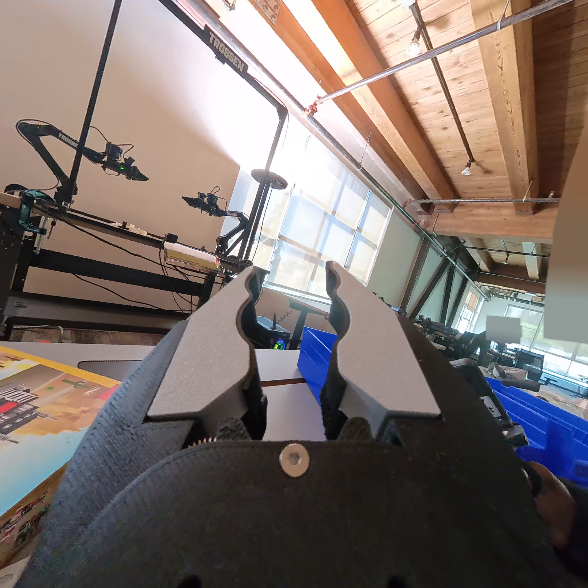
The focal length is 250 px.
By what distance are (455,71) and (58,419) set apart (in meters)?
3.753

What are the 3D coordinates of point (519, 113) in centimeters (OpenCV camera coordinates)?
(217.6, -173.7, 237.7)

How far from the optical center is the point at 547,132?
2.829 meters

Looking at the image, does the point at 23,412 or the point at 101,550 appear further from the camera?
the point at 23,412

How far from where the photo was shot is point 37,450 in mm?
171

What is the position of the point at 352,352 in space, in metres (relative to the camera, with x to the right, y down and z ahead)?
(0.019, 0.019, 0.079)

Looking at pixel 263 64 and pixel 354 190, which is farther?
pixel 354 190

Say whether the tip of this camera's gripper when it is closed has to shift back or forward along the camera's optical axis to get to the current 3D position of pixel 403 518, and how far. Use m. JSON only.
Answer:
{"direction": "back", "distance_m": 0.110}

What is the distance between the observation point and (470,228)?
183.54 inches

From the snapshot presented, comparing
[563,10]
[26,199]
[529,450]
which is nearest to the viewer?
[529,450]

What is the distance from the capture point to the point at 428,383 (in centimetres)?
7.0

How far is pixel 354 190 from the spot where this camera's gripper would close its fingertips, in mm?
4221

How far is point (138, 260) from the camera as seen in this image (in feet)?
7.198

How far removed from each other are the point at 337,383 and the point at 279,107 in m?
1.917

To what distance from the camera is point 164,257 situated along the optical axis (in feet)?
4.024

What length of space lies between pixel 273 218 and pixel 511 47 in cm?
245.4

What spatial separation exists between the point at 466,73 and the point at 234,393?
3.726m

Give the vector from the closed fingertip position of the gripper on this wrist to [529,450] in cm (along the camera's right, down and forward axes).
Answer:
(42.8, 30.1, 29.6)

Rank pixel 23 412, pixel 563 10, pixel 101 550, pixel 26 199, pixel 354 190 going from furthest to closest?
pixel 354 190
pixel 563 10
pixel 26 199
pixel 23 412
pixel 101 550

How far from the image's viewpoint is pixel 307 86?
107.00 inches

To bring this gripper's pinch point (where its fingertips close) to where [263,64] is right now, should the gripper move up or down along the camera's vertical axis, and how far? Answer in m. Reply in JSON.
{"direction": "up", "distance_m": 2.240}

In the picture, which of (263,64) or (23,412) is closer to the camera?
(23,412)

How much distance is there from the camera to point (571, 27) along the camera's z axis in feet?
6.180

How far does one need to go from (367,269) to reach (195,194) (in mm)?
3334

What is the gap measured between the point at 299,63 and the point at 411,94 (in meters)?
1.388

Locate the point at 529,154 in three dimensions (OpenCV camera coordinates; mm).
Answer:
(2799, -1655, 2934)

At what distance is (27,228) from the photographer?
1.021 m
